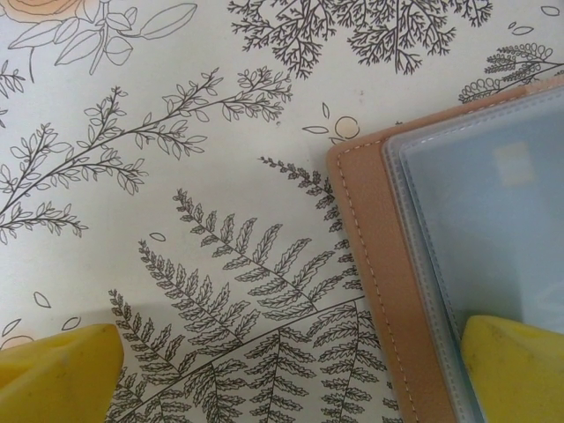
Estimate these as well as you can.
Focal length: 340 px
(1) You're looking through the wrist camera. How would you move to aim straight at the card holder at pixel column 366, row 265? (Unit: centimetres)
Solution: 2.2 centimeters right; 1.4 centimeters up.
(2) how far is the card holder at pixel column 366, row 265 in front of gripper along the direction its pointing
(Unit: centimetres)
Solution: 1.5 centimeters.
